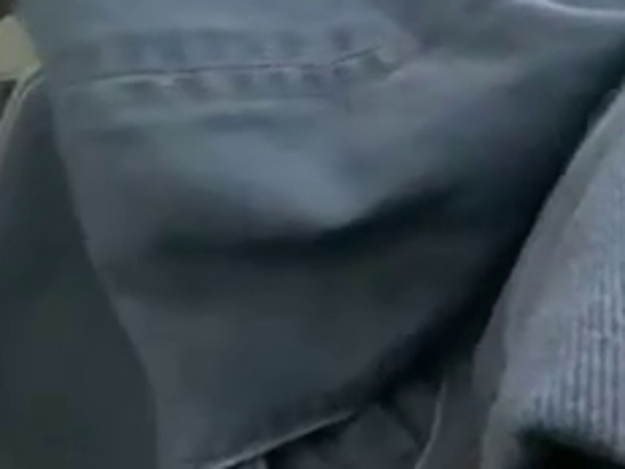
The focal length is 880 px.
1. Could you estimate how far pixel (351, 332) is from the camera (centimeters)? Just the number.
15
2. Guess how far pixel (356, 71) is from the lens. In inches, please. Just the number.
6
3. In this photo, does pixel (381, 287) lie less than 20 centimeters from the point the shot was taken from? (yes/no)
Yes
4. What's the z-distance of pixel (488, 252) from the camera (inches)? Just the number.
6
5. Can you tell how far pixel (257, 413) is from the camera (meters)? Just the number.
0.16
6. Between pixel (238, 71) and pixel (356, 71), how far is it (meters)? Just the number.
0.02
